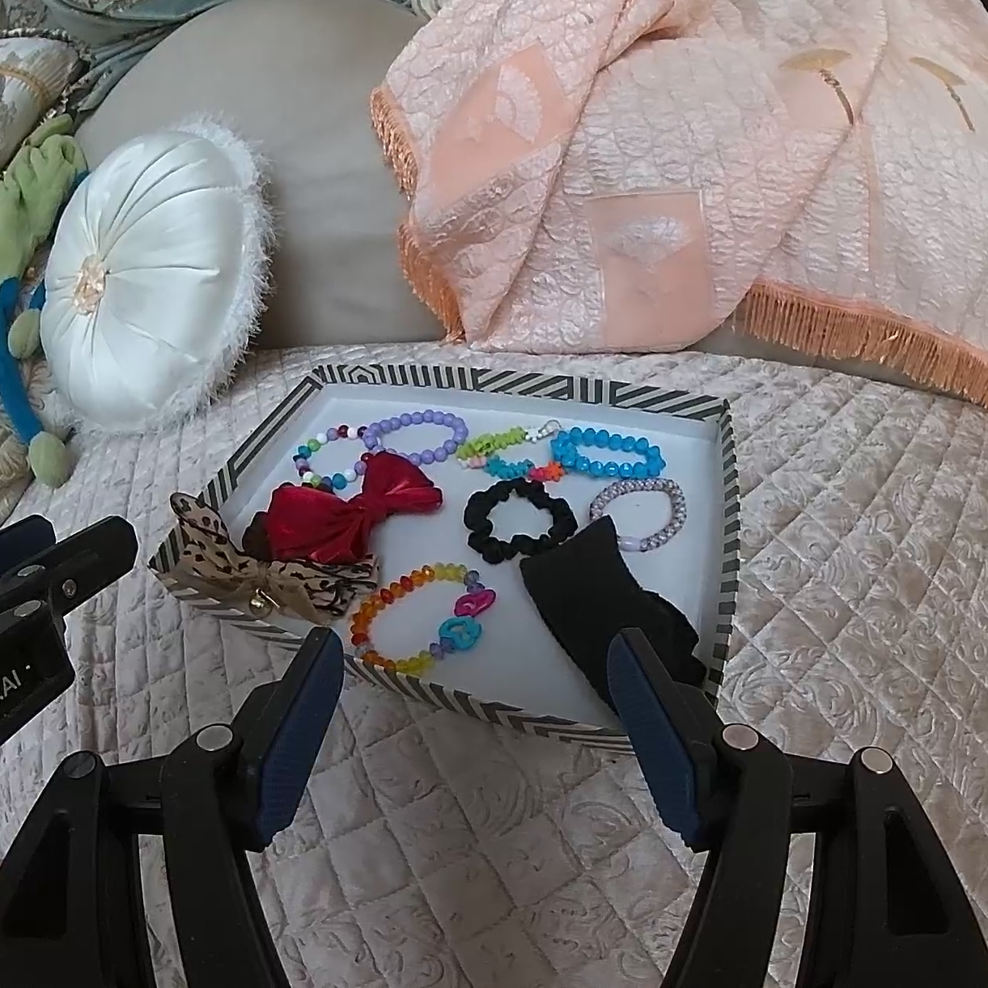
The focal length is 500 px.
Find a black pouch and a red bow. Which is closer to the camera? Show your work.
Black pouch: at (586, 592), depth ≈ 22.5 cm
Red bow: at (351, 515), depth ≈ 29.2 cm
Depths: 22.5 < 29.2
Answer: black pouch
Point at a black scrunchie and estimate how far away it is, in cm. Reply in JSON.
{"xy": [517, 519], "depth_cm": 29.8}
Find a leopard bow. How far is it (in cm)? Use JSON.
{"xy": [270, 576], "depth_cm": 27.8}
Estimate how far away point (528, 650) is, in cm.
24.0
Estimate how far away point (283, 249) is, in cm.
48.9
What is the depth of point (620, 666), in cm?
10.4
